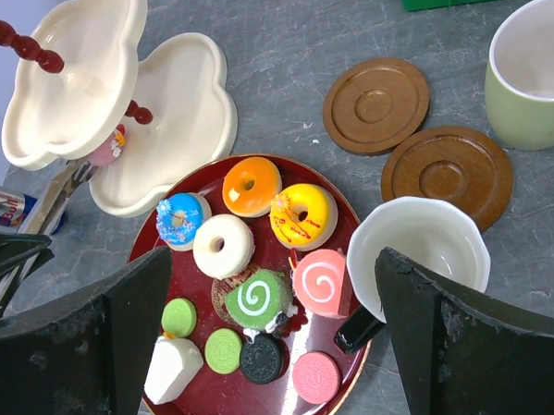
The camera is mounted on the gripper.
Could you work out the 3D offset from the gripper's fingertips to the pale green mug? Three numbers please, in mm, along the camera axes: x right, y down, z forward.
216, -136, 152
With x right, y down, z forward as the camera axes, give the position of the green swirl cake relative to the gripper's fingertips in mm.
-17, 68, 192
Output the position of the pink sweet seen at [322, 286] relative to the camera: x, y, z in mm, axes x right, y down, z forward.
40, 64, 319
